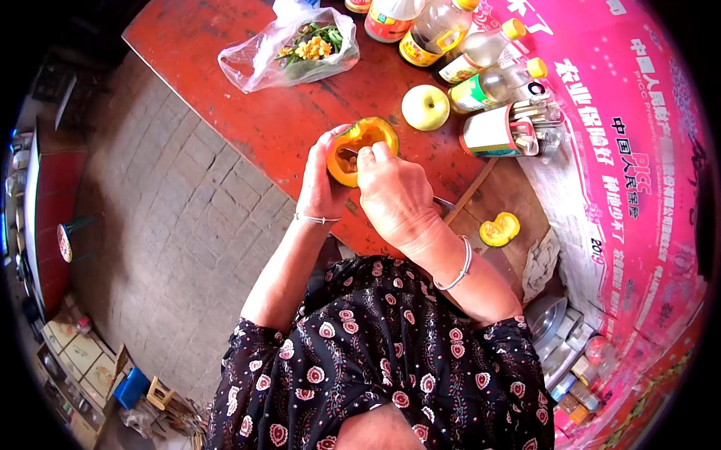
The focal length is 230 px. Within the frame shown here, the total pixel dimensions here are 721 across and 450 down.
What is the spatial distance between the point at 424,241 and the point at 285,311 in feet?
0.670

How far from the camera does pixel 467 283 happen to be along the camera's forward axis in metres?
0.237

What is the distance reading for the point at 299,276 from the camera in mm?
296

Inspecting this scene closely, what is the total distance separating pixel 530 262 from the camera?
560mm

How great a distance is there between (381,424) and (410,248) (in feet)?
0.553

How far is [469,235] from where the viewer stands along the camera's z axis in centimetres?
51.4

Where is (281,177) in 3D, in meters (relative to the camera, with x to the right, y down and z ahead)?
(-0.145, -0.084, 0.405)

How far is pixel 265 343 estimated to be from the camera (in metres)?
0.243

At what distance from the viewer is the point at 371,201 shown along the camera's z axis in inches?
8.65

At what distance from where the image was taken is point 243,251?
1.202 m

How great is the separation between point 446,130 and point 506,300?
35.7cm

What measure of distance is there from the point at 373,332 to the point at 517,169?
1.821ft

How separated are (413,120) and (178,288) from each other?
1610 millimetres

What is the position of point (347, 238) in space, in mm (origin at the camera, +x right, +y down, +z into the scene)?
(-24, 28, 452)

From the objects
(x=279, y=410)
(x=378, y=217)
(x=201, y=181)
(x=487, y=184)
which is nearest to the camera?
(x=279, y=410)

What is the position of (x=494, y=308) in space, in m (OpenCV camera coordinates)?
(0.165, 0.105, 0.236)

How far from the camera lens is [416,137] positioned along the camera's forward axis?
43.4 cm

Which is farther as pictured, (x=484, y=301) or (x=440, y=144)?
(x=440, y=144)

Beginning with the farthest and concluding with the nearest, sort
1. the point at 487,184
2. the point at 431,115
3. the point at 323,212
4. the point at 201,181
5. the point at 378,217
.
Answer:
the point at 201,181 → the point at 487,184 → the point at 431,115 → the point at 323,212 → the point at 378,217

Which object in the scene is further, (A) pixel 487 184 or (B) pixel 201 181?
(B) pixel 201 181

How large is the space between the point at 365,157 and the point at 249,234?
114.0cm

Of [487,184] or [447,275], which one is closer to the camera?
[447,275]

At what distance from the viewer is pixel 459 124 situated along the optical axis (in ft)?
1.458
